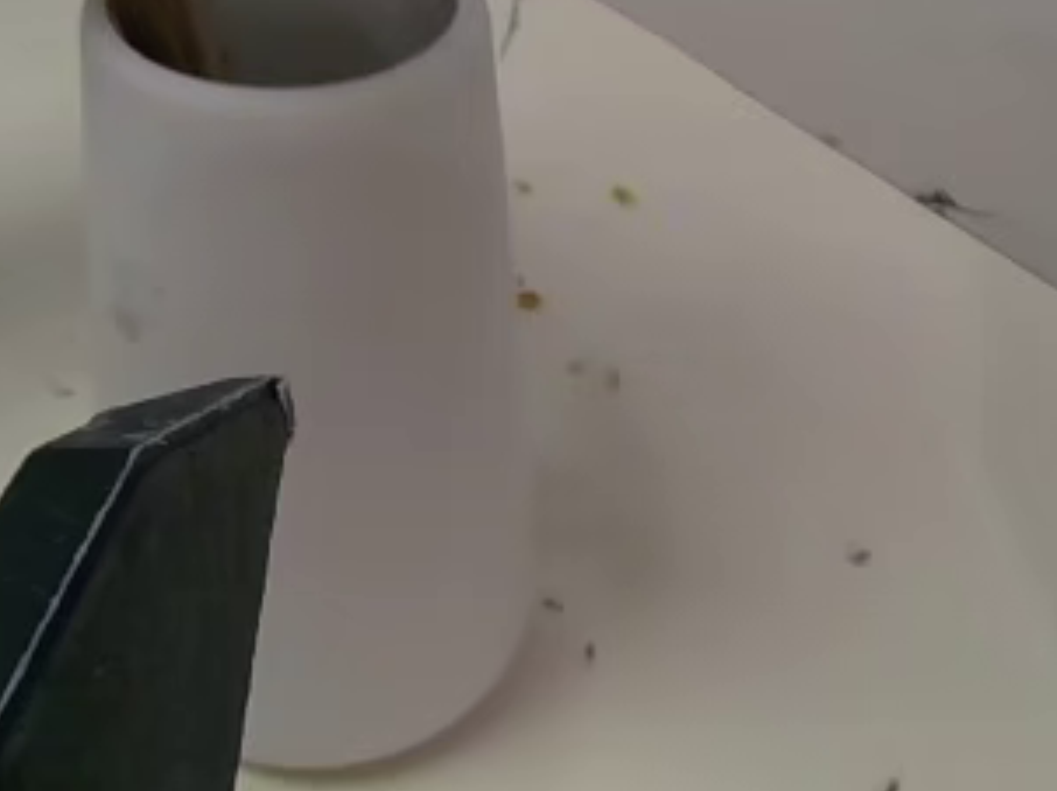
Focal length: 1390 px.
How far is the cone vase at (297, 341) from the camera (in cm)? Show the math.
Actual size ≈ 6.4 cm
Opposite edges: (100, 358), (511, 323)
Size in pixels = √((511 - 100)² + (358 - 323)²) = 412 px
Distance = focal length · actual size / size in pixels = 1390 · 6.4 / 412 = 21.6 cm
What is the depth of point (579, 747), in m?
0.267
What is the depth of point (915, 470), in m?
0.337
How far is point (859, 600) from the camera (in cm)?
30.4
